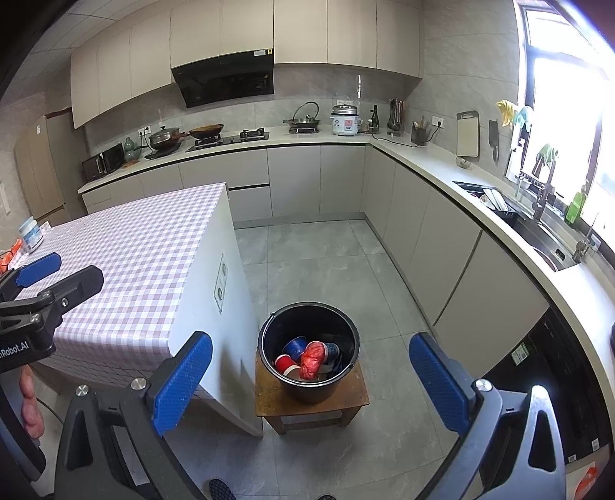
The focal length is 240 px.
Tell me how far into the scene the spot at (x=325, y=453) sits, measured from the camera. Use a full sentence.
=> From the lens, the spot at (x=325, y=453) is about 81.0 cm away.
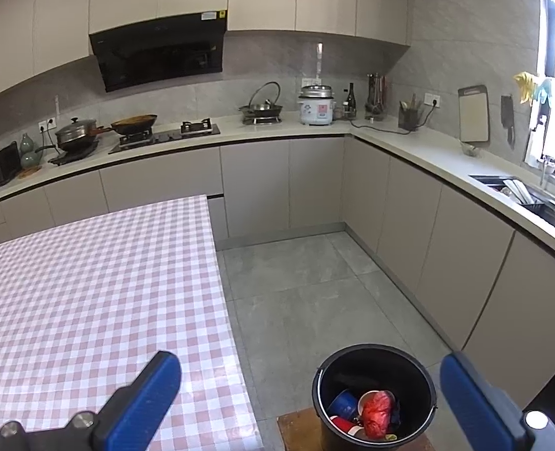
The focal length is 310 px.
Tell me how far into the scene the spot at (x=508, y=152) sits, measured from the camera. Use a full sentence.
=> From the lens, the spot at (x=508, y=152) is about 133.5 cm away.
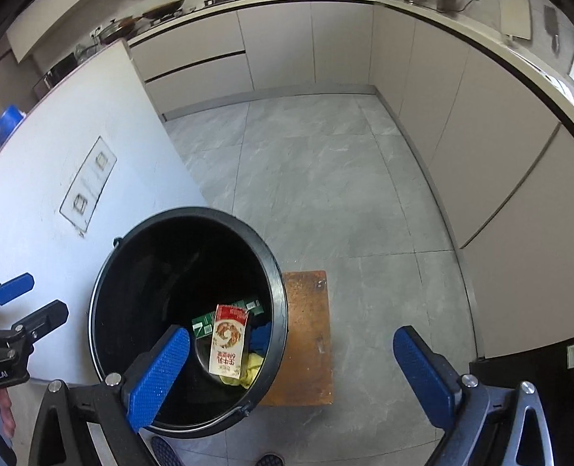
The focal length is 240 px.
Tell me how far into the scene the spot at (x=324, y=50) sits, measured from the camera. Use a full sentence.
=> From the lens, the spot at (x=324, y=50) is about 126.9 cm away.
